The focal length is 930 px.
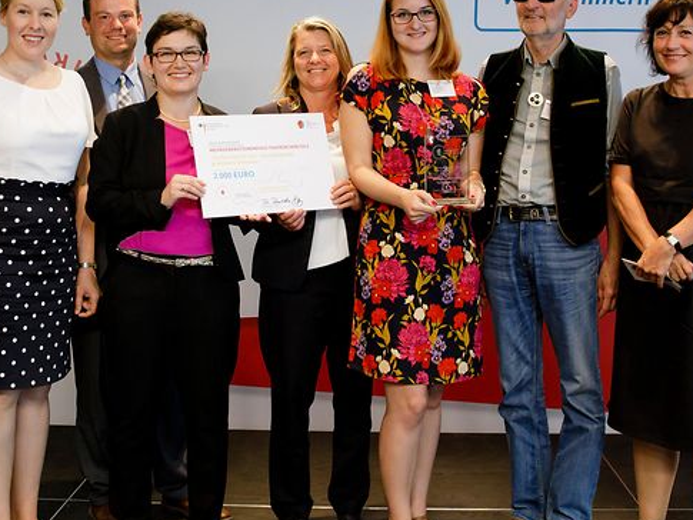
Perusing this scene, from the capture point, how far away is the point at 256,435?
15.3 ft

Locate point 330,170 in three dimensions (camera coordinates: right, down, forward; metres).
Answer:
(-0.05, -0.27, 2.77)

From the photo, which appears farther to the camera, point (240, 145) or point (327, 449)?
point (327, 449)

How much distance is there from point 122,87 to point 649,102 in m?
1.84

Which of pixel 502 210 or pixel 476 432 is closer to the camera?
pixel 502 210

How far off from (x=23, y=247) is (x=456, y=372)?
51.1 inches

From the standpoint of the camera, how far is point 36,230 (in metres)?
2.63

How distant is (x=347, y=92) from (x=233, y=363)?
0.89 metres

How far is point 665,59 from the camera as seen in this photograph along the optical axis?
2.76 meters

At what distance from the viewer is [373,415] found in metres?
4.83

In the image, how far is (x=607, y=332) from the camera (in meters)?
4.66

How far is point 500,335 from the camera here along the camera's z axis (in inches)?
118

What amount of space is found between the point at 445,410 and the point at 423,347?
6.92ft

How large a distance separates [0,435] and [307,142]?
4.05 ft

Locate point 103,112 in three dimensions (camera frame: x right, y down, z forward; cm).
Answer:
(-86, -52, 326)

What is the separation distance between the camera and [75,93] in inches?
108

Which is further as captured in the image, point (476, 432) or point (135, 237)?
point (476, 432)

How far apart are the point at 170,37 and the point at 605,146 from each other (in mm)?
1360

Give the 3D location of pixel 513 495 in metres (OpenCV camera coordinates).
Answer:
(0.55, 0.78, 3.13)

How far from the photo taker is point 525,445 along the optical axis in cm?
306

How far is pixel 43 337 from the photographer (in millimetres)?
2682
